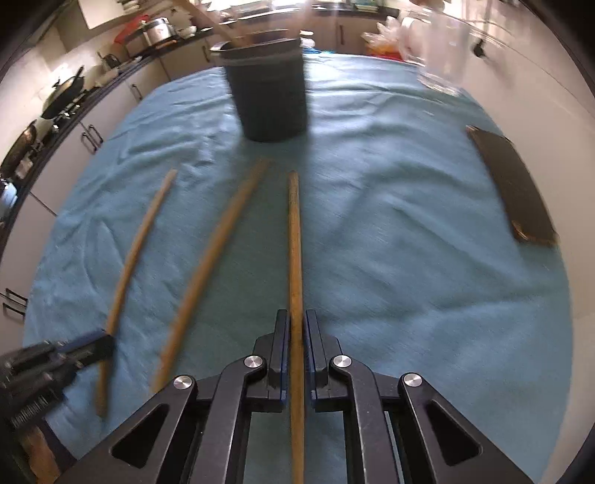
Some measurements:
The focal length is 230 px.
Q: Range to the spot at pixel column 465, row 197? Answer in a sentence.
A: That's 15.2 cm.
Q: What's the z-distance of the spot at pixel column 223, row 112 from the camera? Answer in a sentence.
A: I'd say 24.3 cm.
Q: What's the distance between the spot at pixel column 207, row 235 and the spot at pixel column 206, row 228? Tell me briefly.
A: ~0.7 cm
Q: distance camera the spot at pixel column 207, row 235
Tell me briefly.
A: Roughly 16.2 cm from the viewpoint.
